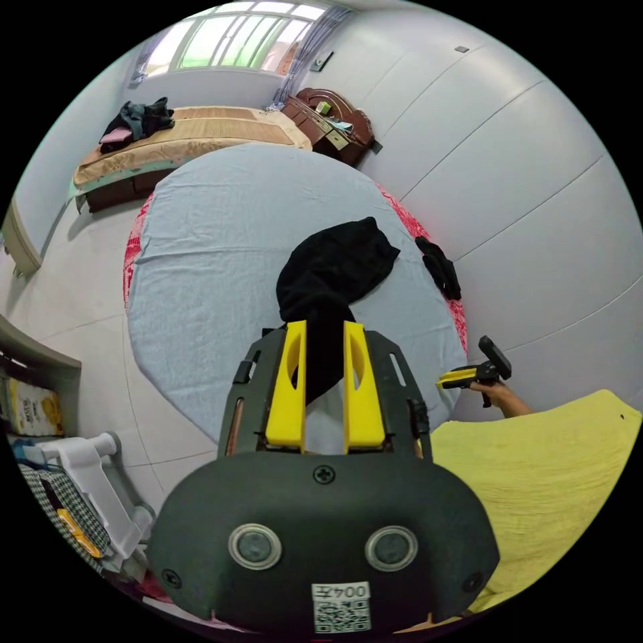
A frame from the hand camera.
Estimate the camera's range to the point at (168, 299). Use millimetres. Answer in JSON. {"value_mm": 324}
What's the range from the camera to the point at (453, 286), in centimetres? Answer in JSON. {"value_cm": 87.0}
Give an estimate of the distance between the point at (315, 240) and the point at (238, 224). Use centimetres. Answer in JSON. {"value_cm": 24.0}
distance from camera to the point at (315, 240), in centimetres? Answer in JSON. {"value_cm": 55.3}
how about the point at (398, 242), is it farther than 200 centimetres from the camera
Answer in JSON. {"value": false}
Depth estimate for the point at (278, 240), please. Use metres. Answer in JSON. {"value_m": 0.510}
